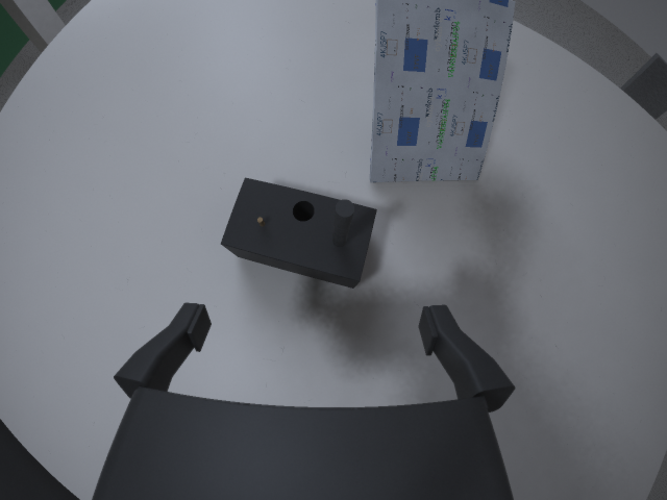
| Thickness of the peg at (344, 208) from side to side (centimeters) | 1.0 cm |
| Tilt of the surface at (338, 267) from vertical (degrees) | 90 degrees |
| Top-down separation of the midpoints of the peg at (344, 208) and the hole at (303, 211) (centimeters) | 3.6 cm |
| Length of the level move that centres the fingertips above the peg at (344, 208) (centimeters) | 5.9 cm |
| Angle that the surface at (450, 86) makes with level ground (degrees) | 59 degrees |
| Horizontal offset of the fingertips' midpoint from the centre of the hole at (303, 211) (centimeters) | 8.1 cm |
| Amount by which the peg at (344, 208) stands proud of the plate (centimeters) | 6.6 cm |
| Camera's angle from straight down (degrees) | 13 degrees |
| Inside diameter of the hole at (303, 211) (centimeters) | 1.7 cm |
